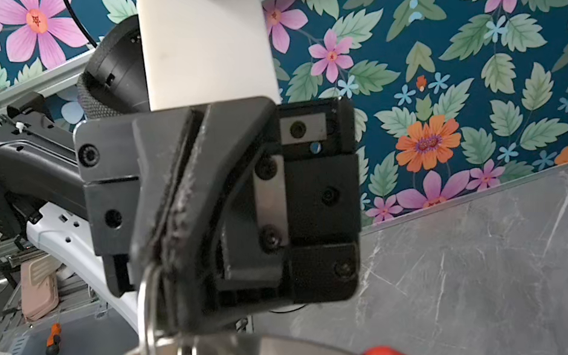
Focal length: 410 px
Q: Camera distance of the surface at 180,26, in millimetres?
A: 146
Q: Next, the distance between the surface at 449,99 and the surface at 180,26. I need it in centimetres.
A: 64.4
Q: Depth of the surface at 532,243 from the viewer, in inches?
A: 23.5
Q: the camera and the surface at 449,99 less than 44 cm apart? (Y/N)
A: N
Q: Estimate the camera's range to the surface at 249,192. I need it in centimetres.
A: 13.9
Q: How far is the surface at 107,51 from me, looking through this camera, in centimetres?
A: 21.6
